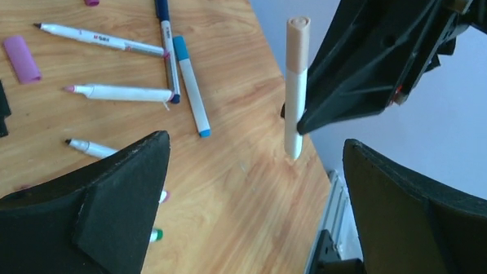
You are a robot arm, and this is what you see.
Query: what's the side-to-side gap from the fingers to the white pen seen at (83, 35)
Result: 14.2 cm left
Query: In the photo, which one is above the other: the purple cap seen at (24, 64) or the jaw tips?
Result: The purple cap seen at (24, 64)
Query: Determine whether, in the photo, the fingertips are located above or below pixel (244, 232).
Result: Above
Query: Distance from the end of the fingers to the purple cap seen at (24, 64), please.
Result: 16.8 cm
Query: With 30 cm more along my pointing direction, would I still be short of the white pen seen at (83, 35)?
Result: Nope
